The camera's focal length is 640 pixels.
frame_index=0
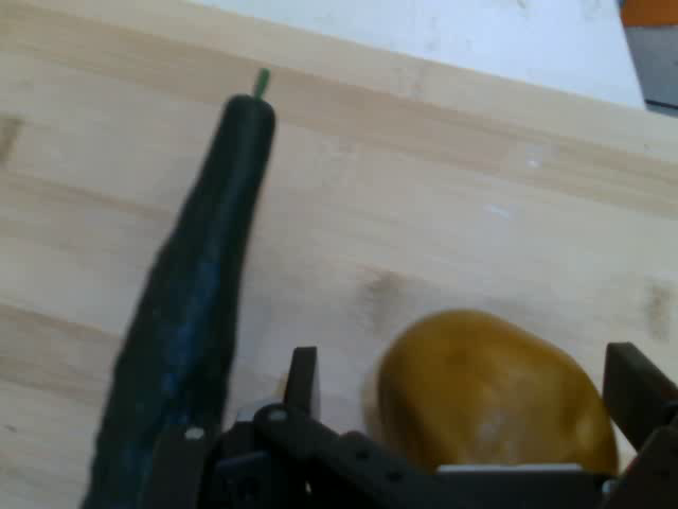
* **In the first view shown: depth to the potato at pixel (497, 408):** 169 millimeters.
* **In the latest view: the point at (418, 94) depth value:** 267 millimeters.
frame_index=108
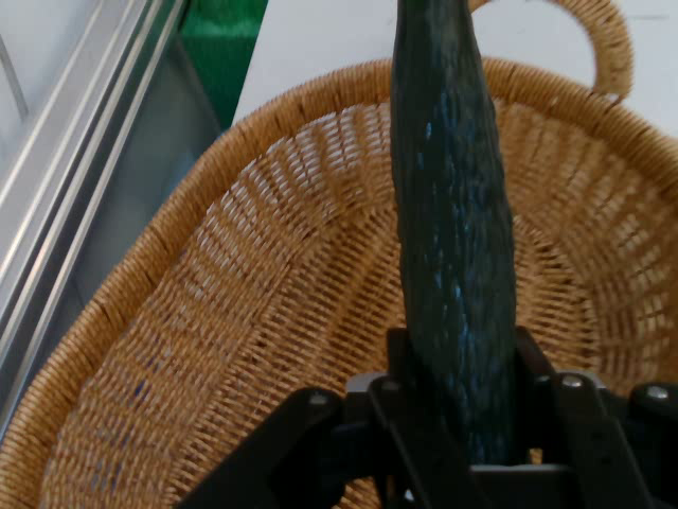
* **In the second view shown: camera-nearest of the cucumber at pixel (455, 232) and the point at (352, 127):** The cucumber at pixel (455, 232).
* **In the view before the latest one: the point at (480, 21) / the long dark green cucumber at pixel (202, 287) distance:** 195 millimeters.
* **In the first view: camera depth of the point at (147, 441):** 179 millimeters.
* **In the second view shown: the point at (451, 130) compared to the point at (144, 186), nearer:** The point at (451, 130).
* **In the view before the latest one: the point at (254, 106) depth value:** 222 millimeters.
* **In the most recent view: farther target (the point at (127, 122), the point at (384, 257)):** The point at (127, 122).
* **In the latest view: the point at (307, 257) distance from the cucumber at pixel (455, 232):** 240 millimeters.
